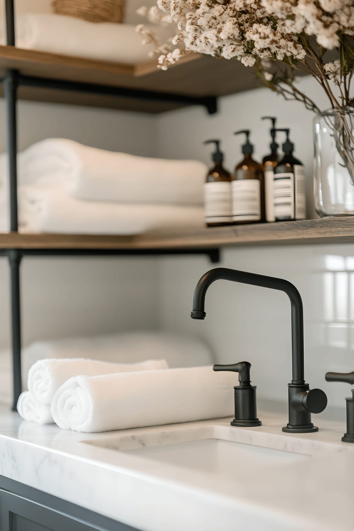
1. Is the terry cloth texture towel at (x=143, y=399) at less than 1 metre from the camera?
no
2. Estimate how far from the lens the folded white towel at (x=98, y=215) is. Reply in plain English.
Its depth is about 1.97 metres.
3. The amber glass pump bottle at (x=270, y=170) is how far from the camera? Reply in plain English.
Maybe 1.85 metres.
